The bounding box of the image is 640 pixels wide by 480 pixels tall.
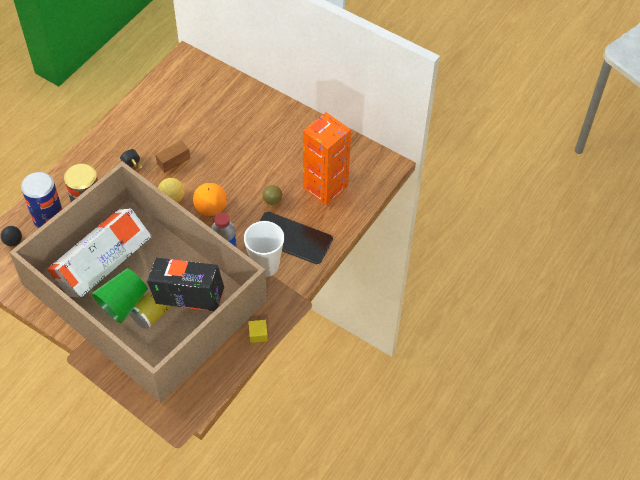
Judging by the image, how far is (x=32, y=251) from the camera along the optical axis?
7.122ft

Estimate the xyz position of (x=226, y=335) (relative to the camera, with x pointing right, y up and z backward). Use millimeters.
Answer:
(-184, -188, -2148)

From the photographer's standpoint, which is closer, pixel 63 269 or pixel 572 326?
pixel 63 269

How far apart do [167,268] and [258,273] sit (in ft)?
0.571

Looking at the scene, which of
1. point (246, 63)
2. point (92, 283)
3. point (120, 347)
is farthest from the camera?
point (246, 63)

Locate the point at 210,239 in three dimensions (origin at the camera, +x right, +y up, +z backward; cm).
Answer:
(-21.8, 0.1, -218.0)

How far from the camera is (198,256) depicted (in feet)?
7.438

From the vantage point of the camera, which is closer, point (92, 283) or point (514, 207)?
point (92, 283)

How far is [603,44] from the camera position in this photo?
12.693 feet

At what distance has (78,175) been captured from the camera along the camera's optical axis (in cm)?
223.1

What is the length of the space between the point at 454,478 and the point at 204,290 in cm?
120.1

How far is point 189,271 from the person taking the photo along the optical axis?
6.834 feet

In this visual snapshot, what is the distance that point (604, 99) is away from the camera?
12.220ft

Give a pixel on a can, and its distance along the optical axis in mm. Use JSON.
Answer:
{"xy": [41, 197], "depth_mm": 2206}

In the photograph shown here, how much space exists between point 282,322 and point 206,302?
17.5cm

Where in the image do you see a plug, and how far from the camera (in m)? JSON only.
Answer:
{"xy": [131, 158], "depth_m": 2.374}

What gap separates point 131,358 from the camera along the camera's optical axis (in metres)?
2.017

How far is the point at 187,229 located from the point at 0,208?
1.414 metres

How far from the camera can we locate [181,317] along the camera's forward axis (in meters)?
2.185
